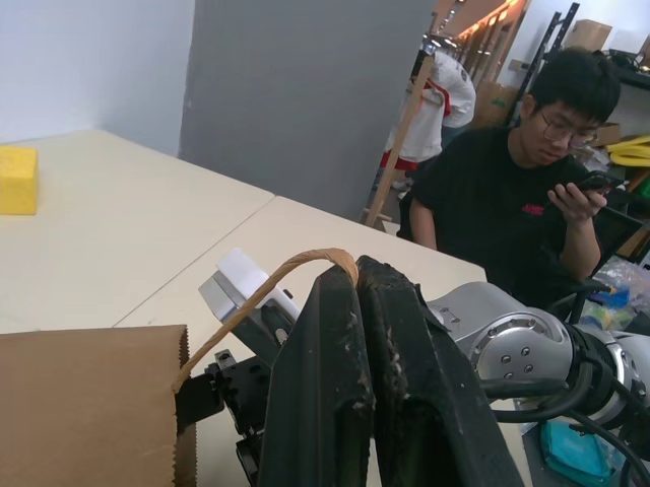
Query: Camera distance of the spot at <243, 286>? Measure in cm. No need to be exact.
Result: 16 cm
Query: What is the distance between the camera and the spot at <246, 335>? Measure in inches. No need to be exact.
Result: 7 in
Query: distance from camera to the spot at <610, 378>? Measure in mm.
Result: 229 mm
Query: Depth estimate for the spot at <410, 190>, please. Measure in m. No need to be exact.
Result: 1.18 m
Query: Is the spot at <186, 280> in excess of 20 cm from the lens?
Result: yes
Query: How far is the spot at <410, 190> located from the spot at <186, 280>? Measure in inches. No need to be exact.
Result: 34 in
